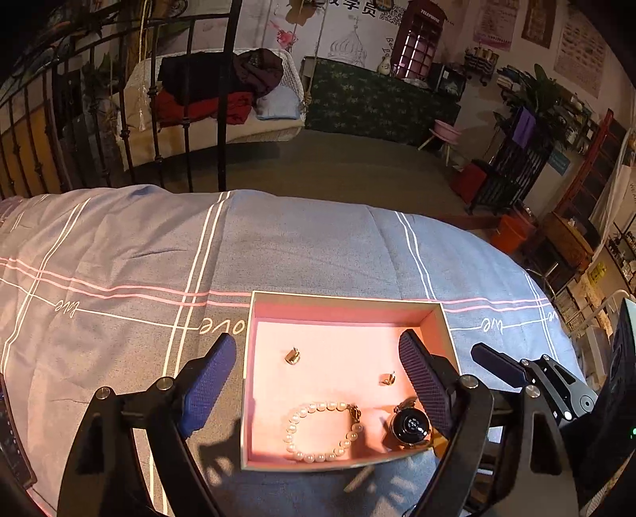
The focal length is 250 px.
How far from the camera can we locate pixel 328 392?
211 millimetres

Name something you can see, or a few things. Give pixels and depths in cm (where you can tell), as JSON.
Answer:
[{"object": "pink stool", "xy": [447, 131], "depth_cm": 206.5}, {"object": "green patterned cabinet", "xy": [378, 103], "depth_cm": 200.4}, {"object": "wicker seat", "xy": [215, 119]}]

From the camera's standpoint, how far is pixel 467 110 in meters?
2.153

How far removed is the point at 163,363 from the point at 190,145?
1220 millimetres

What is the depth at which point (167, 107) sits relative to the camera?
2.877 feet

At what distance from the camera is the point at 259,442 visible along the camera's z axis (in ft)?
0.548

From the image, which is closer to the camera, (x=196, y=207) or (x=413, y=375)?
(x=413, y=375)

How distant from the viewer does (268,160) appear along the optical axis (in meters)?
1.546

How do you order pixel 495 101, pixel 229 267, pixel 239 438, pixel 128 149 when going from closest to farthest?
pixel 239 438, pixel 229 267, pixel 128 149, pixel 495 101

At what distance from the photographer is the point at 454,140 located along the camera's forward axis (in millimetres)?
2124

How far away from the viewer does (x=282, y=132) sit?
3.944 ft

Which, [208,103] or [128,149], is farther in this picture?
[208,103]

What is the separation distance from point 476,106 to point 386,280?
10.487 feet

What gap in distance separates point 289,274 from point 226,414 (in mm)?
175

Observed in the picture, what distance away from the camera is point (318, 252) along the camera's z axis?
32.8cm

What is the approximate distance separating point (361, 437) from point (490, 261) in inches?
16.10

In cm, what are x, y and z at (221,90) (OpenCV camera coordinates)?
(-29.9, -55.0, 56.6)

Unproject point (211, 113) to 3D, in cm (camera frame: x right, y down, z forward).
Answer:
(-56.3, -82.0, 101.2)
